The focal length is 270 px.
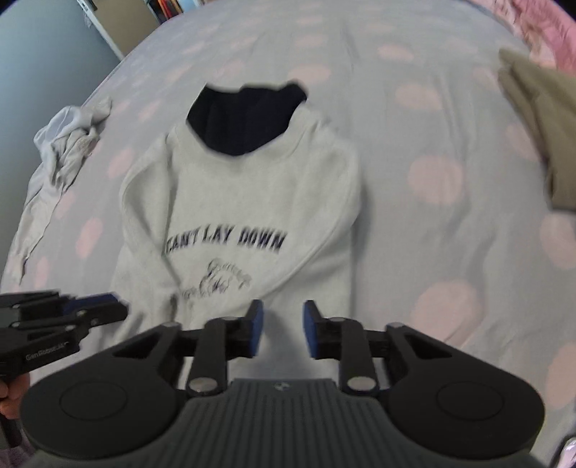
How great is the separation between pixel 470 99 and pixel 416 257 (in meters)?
0.281

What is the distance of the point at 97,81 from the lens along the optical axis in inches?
49.55

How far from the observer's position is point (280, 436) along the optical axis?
0.137 feet

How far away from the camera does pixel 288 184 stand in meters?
0.280

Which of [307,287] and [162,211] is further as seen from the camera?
[162,211]

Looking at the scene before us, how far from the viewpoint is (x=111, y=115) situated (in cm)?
54.7

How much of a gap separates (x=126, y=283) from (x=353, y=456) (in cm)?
28.0

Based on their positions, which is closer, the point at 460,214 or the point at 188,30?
the point at 460,214

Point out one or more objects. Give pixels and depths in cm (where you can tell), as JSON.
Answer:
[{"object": "bookshelf", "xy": [169, 5]}, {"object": "crumpled pale garment", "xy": [68, 140], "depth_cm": 43.4}]

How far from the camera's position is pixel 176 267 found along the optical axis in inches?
10.63

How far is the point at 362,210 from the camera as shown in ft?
0.856

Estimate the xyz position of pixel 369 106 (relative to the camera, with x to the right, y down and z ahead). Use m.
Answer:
(0.113, -0.187, 0.320)

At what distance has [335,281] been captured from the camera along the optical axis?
0.204 meters

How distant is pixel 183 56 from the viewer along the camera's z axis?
1.901 ft

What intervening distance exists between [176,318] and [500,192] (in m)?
0.360

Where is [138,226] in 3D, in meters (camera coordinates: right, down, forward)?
(-0.166, -0.020, 0.270)

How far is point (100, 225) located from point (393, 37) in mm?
650

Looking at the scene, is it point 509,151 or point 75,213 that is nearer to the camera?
point 509,151
